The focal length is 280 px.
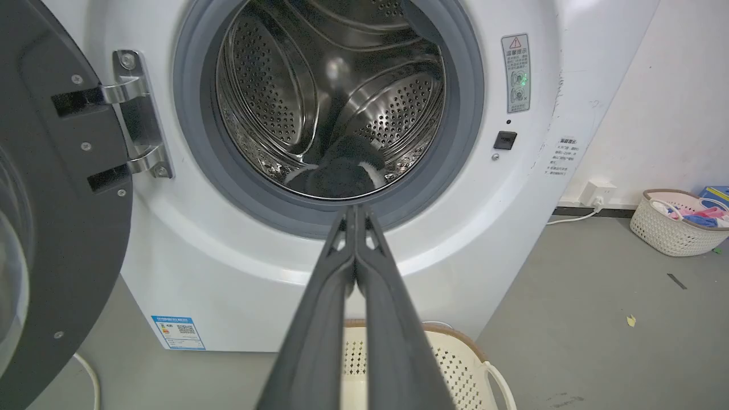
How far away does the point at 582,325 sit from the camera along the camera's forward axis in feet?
2.222

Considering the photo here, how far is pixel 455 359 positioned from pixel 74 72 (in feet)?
2.018

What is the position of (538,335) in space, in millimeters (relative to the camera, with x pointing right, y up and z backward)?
(424, -327, -648)

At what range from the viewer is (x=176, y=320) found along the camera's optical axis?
1.529ft

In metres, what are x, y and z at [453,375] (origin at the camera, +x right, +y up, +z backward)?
(0.165, -0.315, -0.487)

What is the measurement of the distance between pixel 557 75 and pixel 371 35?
1.387ft

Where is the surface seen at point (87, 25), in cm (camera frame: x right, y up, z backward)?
(-24.5, 15.6, -23.5)

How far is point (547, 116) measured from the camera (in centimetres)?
30.6

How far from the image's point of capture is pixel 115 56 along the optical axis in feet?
0.854

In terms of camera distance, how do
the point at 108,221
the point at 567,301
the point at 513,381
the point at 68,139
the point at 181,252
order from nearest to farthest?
1. the point at 68,139
2. the point at 108,221
3. the point at 181,252
4. the point at 513,381
5. the point at 567,301

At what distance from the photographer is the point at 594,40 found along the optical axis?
0.254m

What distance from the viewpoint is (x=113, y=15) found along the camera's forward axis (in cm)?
24.4

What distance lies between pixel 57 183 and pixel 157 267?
202 millimetres

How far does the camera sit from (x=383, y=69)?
2.096 ft

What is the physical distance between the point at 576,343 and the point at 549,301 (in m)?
0.117

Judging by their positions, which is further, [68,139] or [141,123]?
[141,123]

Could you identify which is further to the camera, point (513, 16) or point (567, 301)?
point (567, 301)

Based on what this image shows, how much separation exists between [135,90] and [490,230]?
0.444 metres

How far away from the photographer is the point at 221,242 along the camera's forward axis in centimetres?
39.6

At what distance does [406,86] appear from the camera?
0.662m

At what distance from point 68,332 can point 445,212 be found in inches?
17.61

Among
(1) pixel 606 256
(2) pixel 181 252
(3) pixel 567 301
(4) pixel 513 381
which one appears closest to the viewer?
(2) pixel 181 252
